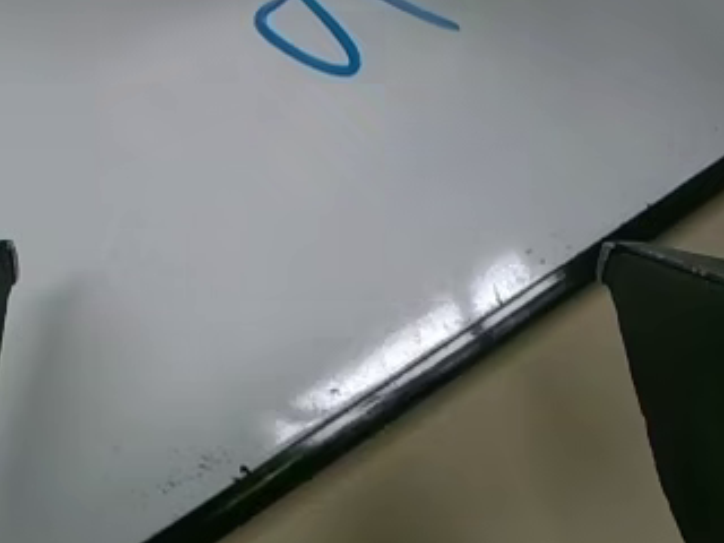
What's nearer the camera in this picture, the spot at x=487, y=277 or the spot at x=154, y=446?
The spot at x=154, y=446.
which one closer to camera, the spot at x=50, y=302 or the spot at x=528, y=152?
The spot at x=50, y=302.
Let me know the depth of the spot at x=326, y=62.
Approximately 15 cm.
